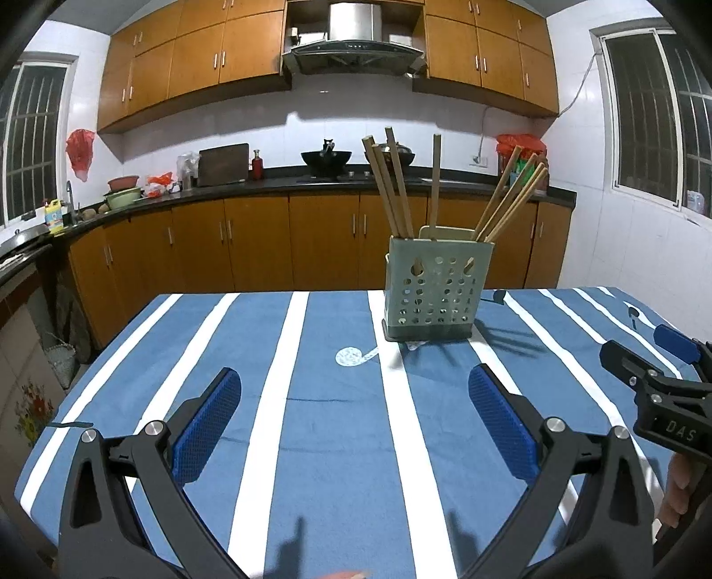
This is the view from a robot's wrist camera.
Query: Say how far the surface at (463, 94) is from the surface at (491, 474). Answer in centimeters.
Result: About 216.3 centimeters apart.
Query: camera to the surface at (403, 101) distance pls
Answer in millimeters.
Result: It's about 1650 millimeters away.
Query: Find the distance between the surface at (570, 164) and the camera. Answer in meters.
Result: Around 1.391 meters.
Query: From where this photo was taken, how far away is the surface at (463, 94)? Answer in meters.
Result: Somewhere near 1.504 meters.
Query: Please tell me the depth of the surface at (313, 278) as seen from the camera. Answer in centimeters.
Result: It's roughly 158.6 centimeters from the lens.
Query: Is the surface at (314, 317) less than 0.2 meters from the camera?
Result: no
